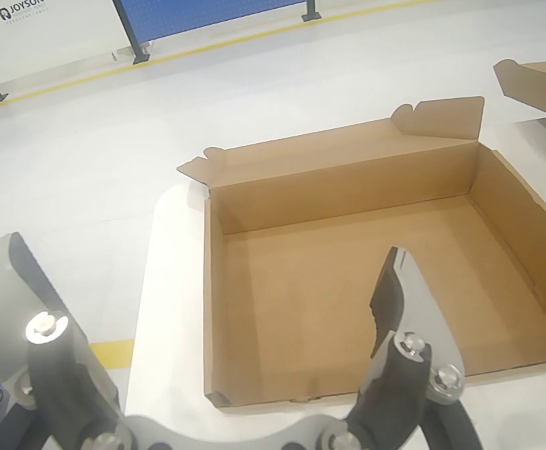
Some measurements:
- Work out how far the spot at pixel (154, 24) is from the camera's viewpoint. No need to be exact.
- 2.7 m
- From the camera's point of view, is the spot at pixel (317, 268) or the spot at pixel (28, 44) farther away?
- the spot at pixel (28, 44)
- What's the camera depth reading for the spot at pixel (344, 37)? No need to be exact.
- 2.5 m
